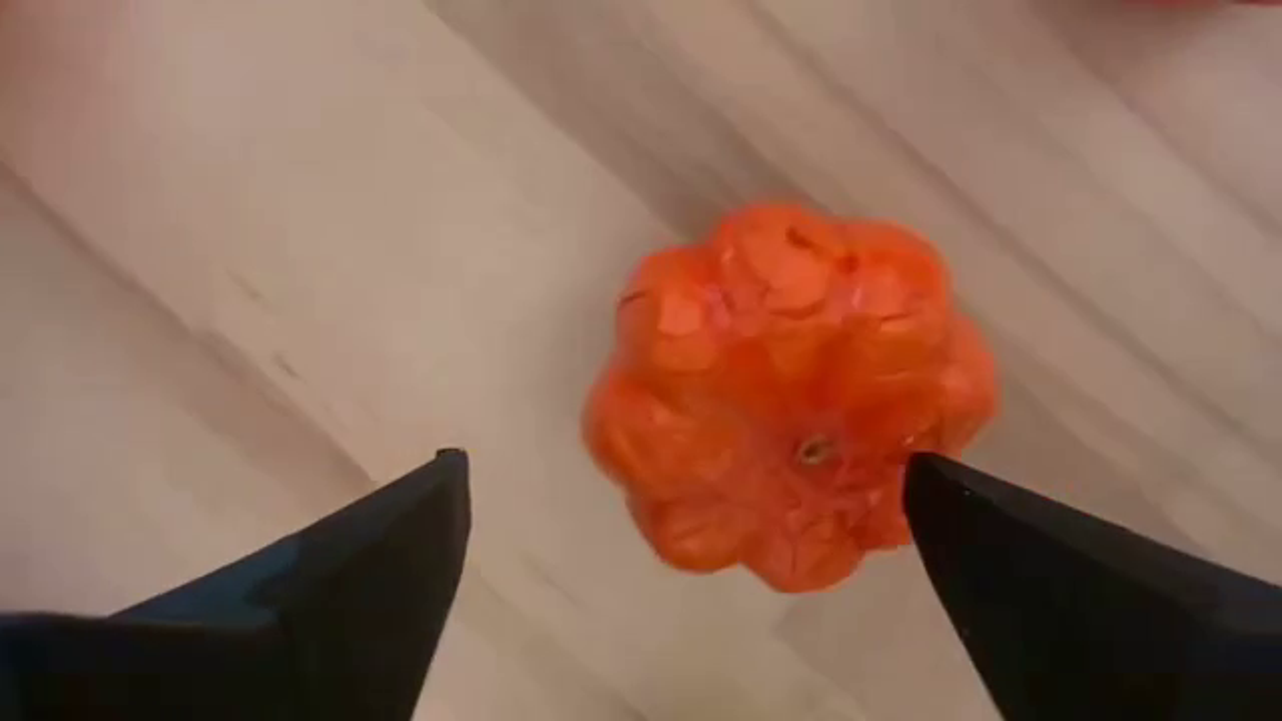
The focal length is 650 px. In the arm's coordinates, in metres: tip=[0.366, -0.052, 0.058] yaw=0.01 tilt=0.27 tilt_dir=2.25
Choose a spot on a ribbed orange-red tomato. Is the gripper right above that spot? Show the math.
Ribbed orange-red tomato: pixel (792, 423)
Going straight down, the gripper lands at: (698, 470)
Offset right in the image: about 0.016 m
Offset up in the image: about 0.008 m
Image right, in the arm's axes = (cos(yaw), sin(yaw)) = (cos(0.01), sin(0.01)) = (1.000, 0.010)
Image up, in the arm's axes = (-sin(yaw), cos(yaw)) = (-0.010, 1.000)
Move = offset right * image right + offset up * image up = 0.016 * (1.000, 0.010) + 0.008 * (-0.010, 1.000) = (0.016, 0.008) m
Goal = tip + move = (0.366, -0.052) + (0.016, 0.008) = (0.382, -0.044) m
Length of the move = sqrt(0.016^2 + 0.008^2) = 0.018 m
Lined up (within 0.02 m)? 0.018 < 0.02, so yes
